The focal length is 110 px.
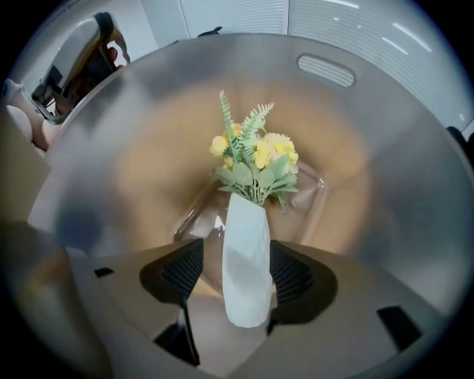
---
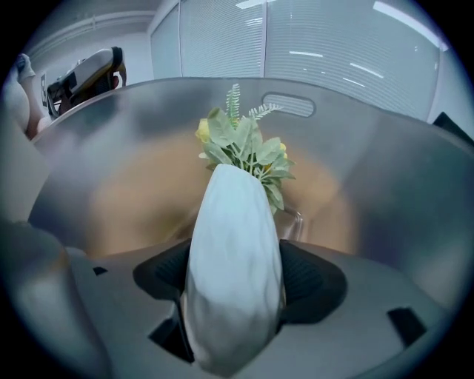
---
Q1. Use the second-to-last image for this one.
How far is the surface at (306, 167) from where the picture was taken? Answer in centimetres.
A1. 33.1

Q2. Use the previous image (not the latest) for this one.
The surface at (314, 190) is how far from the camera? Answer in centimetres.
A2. 31.4

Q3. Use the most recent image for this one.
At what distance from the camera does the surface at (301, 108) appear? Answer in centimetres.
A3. 57.1

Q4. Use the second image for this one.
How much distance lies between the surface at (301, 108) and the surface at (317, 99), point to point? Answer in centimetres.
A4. 11.9

